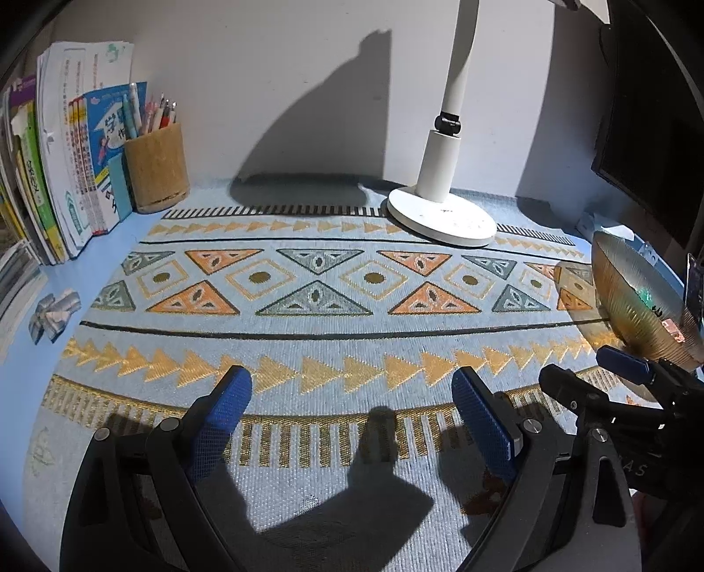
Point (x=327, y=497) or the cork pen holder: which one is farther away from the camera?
Checking point (x=327, y=497) against the cork pen holder, the farther from the camera turns out to be the cork pen holder.
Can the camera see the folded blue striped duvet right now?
No
